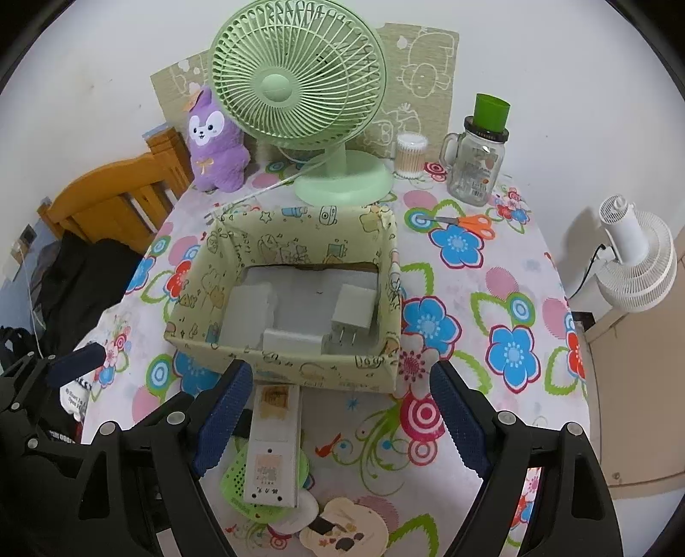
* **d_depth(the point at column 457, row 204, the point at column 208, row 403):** 316 mm
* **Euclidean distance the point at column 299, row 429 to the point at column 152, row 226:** 784 mm
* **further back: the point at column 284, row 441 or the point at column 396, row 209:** the point at column 396, row 209
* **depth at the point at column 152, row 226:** 657 mm
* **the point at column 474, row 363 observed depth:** 256 mm
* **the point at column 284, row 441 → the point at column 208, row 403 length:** 151 mm
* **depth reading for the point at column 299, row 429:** 217 mm
